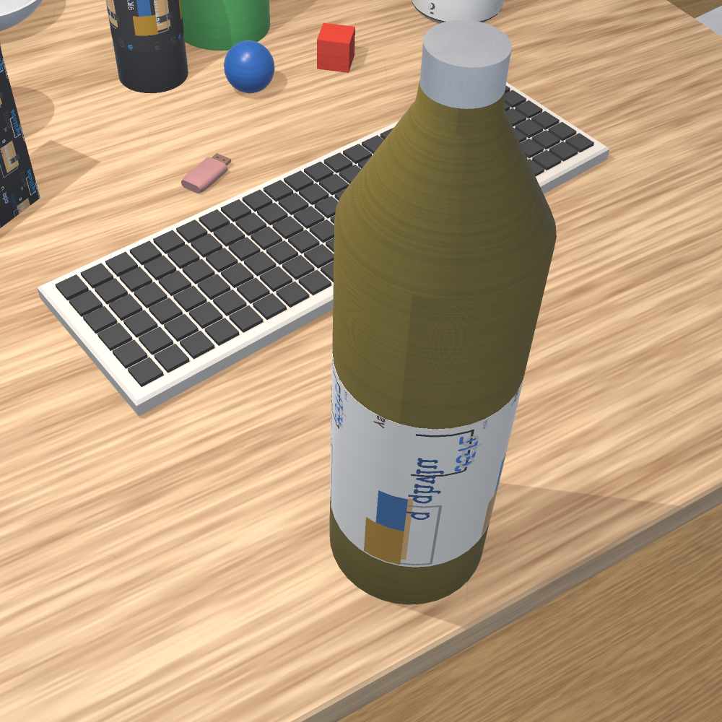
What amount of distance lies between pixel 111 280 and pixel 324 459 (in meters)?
0.199

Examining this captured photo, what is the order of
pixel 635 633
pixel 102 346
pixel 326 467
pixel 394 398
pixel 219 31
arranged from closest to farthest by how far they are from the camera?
1. pixel 394 398
2. pixel 326 467
3. pixel 102 346
4. pixel 219 31
5. pixel 635 633

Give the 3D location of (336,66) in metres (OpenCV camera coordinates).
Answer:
(-0.022, -0.260, 0.880)

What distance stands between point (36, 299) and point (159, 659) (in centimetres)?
28.5

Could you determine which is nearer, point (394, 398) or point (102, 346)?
point (394, 398)

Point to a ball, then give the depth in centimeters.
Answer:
(249, 66), 82.4 centimeters

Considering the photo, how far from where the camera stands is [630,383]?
651 millimetres

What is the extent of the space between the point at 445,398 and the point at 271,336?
0.875 ft

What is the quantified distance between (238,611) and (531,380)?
0.243m

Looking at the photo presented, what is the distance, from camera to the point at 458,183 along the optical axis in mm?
352

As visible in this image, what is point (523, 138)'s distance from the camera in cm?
79.8

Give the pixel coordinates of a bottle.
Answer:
(433,324)

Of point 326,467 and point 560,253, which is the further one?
point 560,253

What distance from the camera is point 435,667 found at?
4.448 ft

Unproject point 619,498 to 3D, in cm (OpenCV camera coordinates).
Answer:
(15.3, 8.1, 59.1)

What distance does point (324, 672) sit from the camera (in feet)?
1.684

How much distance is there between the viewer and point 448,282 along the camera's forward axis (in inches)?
14.35

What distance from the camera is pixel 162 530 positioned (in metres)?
0.566

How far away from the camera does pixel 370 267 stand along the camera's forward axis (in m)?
0.373
